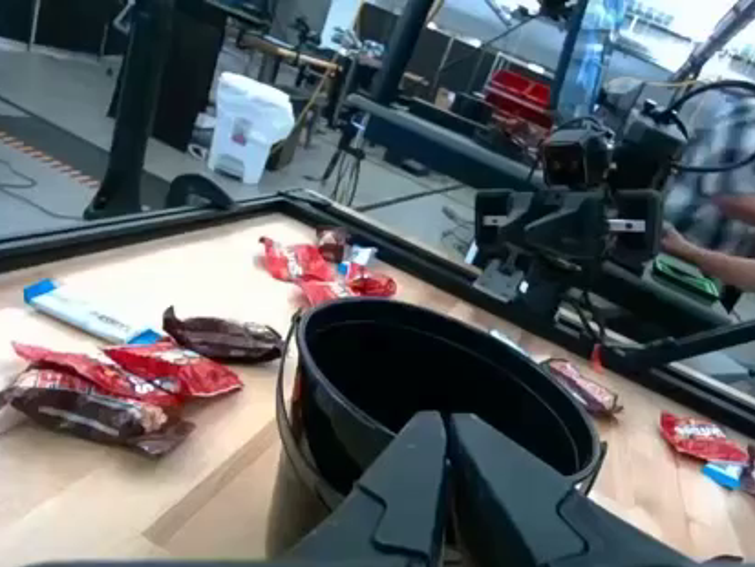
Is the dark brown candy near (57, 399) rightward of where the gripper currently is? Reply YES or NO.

NO

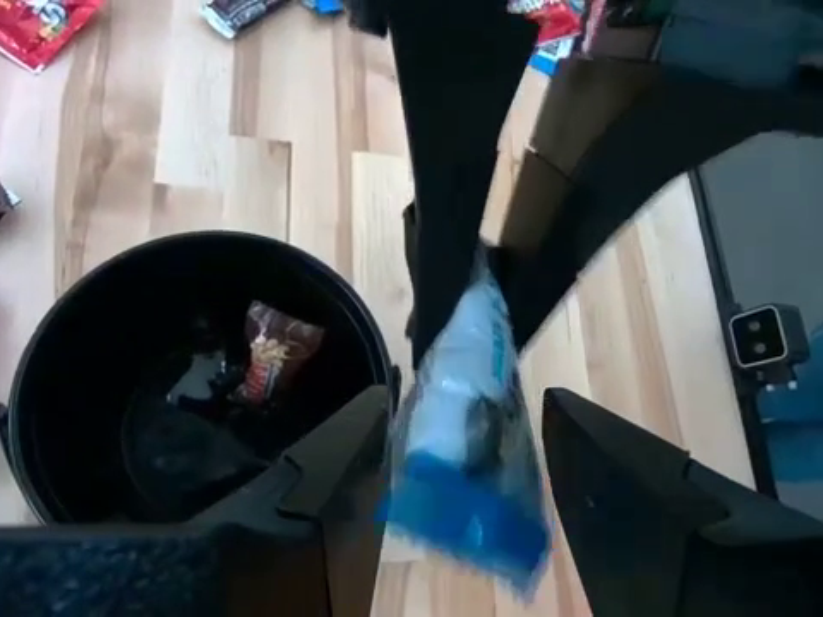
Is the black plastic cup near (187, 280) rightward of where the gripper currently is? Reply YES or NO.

NO

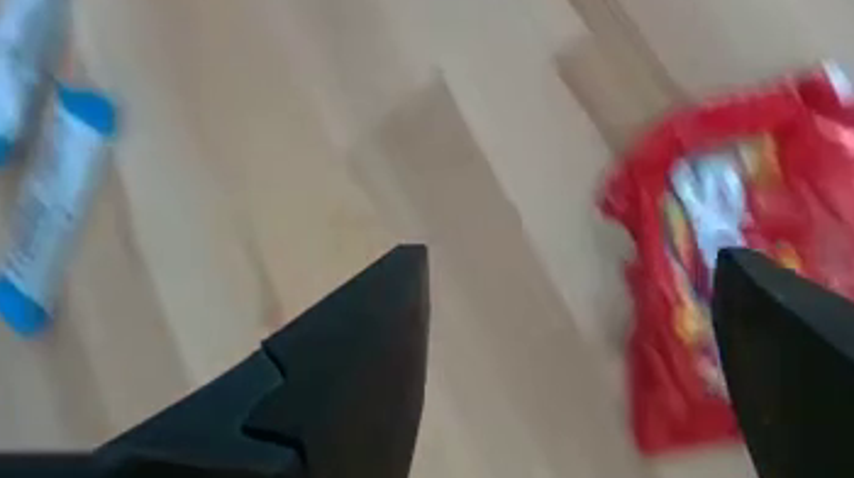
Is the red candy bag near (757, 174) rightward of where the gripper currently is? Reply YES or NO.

YES

